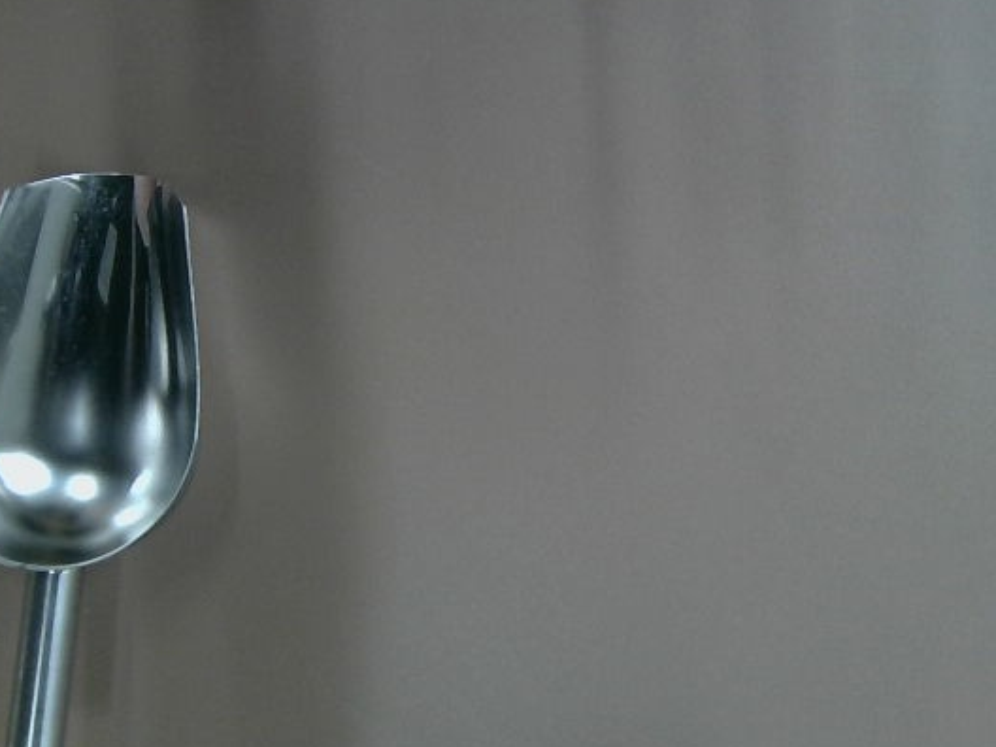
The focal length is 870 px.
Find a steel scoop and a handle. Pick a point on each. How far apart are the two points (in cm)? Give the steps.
Steel scoop: at (61, 423), depth ≈ 30.7 cm
Handle: at (53, 591), depth ≈ 30.5 cm
Difference in the image plane ≈ 5.9 cm
Depth difference = 30.7 - 30.5 = 0.2 cm
Total distance = √(difference in the image plane² + depth difference²) = √(5.9² + 0.2²) = 5.9 cm
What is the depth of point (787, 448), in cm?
34.9
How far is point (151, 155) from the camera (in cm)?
34.6
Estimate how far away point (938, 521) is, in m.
0.35
